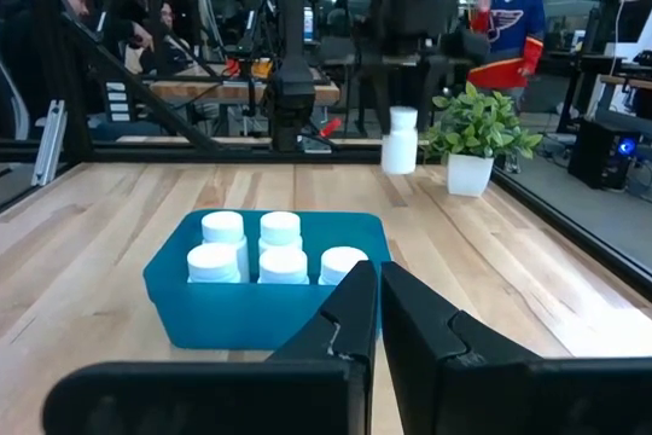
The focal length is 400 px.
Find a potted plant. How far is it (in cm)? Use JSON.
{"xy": [477, 133], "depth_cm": 57.6}
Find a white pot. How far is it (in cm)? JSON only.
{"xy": [469, 168], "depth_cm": 60.1}
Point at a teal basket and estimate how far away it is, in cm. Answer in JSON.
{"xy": [220, 315], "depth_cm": 28.4}
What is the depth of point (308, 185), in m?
0.643
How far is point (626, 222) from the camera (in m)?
2.388
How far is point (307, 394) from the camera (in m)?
0.035
